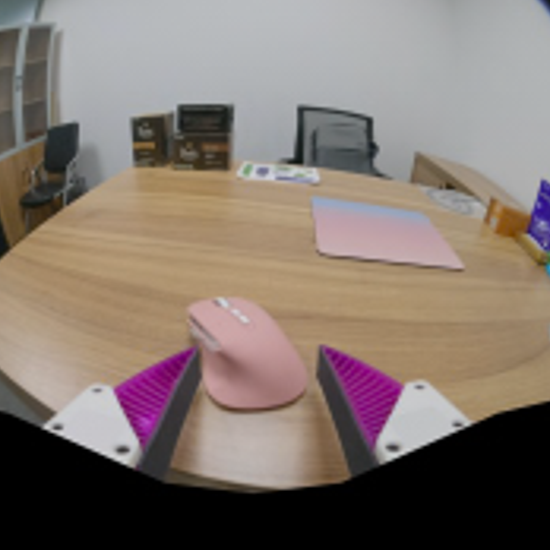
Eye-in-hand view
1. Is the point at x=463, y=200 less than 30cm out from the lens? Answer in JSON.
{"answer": false}
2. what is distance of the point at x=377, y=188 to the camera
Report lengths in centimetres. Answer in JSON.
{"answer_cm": 65.5}
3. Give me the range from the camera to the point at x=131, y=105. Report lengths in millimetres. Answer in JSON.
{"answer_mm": 1547}
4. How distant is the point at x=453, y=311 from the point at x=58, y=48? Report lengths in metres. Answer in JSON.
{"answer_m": 2.907}
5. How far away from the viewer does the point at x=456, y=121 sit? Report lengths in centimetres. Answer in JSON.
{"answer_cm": 142.8}
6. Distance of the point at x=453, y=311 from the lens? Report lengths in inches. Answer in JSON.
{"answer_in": 11.8}
